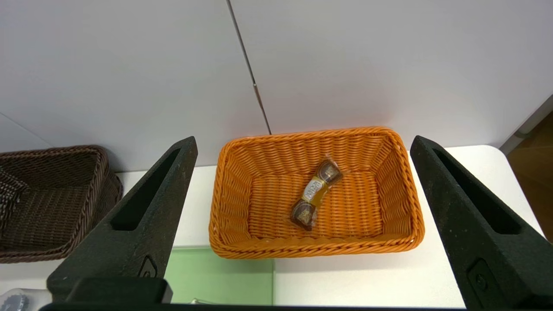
Relative to the camera, where is the wrapped snack? Axes are x right, y down, z forward; units are centimetres.
=> 5.8, 5.8, 44.6
